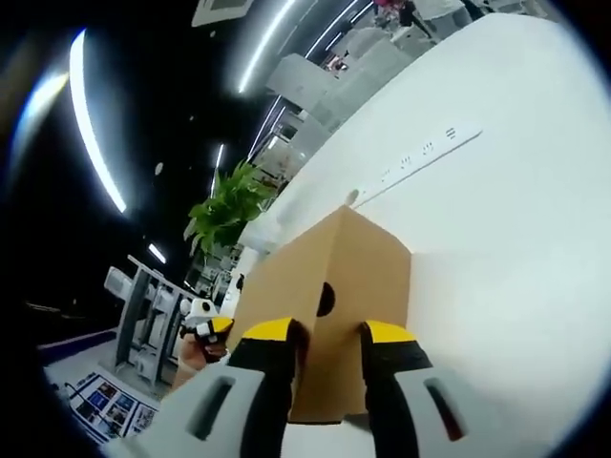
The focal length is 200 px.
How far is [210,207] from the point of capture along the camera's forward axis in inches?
23.85

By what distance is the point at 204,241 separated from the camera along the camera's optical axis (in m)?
0.640

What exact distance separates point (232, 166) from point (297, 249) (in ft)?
18.940

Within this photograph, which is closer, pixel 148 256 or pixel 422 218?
pixel 422 218

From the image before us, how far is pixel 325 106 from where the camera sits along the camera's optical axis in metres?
0.835

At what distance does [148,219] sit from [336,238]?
3.960 meters

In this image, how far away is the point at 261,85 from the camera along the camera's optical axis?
4.111m

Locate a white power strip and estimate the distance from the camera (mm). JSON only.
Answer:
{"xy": [420, 157], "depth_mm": 250}

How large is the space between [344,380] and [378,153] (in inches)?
15.40

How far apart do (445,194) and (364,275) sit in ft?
0.449

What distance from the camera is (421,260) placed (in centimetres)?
17.9

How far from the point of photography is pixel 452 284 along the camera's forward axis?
0.451 ft

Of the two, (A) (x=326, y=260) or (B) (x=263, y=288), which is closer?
(A) (x=326, y=260)

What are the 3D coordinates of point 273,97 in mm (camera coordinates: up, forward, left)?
(3815, 4616, 1328)

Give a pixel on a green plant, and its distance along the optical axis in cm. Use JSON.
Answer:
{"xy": [227, 205], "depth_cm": 61.5}

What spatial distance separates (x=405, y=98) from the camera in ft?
1.279

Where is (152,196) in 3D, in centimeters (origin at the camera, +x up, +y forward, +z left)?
(62.9, 248.2, 287.1)

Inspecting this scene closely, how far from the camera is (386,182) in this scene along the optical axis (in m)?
0.301

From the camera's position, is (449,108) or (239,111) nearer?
(449,108)
